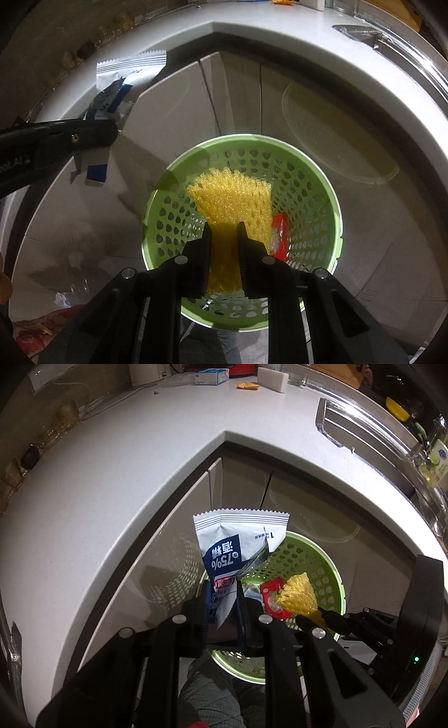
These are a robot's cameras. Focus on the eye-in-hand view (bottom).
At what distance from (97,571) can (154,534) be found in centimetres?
8.5

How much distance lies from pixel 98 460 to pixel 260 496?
0.26 metres

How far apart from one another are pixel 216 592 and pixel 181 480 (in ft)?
0.38

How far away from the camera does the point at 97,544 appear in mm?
120

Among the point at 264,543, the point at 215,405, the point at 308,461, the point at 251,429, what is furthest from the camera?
the point at 215,405

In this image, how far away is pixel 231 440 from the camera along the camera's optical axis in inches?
7.57

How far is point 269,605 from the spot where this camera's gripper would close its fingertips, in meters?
0.39

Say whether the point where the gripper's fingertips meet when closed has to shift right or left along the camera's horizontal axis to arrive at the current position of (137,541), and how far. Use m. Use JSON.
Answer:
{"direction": "left", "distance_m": 0.085}

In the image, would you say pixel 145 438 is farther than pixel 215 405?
No

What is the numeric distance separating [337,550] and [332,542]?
0.072 feet

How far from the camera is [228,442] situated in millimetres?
204

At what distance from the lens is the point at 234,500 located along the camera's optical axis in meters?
0.32

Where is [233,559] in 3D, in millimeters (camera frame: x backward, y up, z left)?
(-109, -8, -8)

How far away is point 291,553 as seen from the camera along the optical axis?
33.4cm

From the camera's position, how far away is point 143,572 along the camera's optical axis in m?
0.19

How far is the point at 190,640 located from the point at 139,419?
0.33 meters

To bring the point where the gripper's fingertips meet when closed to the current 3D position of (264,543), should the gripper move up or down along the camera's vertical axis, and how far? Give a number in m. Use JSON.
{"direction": "up", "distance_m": 0.036}

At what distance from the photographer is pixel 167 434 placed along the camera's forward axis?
0.18 m

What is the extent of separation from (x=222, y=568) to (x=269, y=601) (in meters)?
0.41

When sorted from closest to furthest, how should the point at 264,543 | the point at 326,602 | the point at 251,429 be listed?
the point at 264,543, the point at 251,429, the point at 326,602

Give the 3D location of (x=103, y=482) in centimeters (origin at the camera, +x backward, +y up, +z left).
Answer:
(-15.1, 7.2, 13.2)

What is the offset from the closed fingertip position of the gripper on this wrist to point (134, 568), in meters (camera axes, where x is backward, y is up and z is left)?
(-0.041, 0.010, 0.095)

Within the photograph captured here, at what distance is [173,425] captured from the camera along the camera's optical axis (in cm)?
19.2

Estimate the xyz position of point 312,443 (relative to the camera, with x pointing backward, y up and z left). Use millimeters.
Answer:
(-179, 139, -123)

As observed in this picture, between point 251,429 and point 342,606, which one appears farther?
point 342,606

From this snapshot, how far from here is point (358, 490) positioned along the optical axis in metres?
0.15
